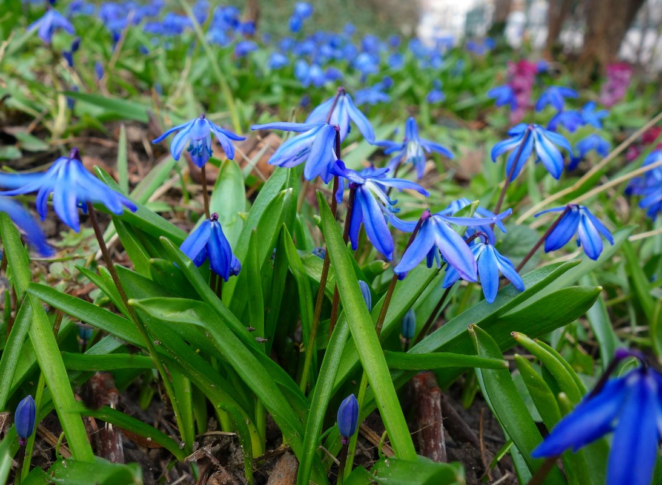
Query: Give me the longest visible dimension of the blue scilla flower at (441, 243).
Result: 3.6 cm
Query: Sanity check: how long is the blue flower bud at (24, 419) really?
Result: 1.7 cm
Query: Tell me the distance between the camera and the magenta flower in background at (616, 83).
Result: 95.9 cm
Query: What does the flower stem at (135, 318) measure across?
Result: 0.2 cm
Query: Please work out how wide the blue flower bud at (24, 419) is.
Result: 0.6 cm
